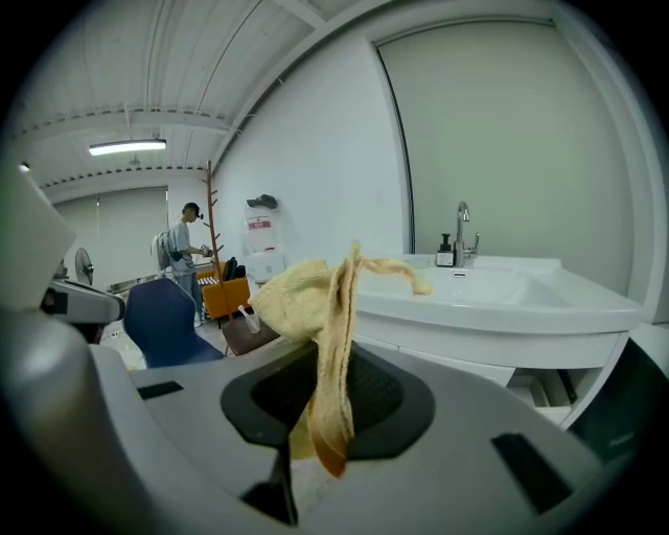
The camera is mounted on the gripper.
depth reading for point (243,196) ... 1.87 meters
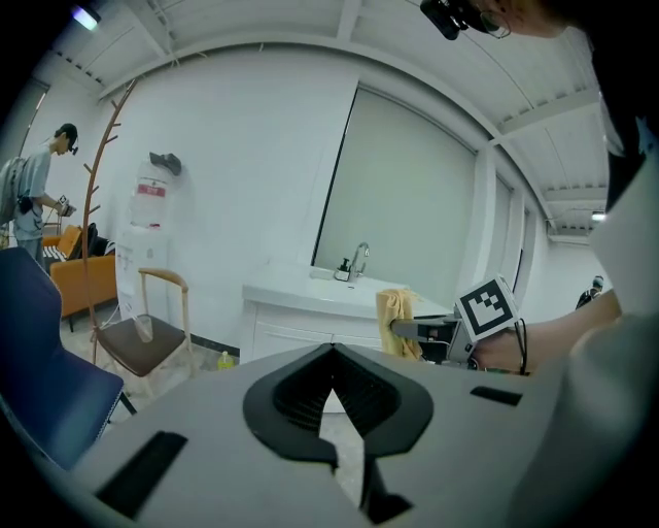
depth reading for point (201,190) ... 0.82 meters
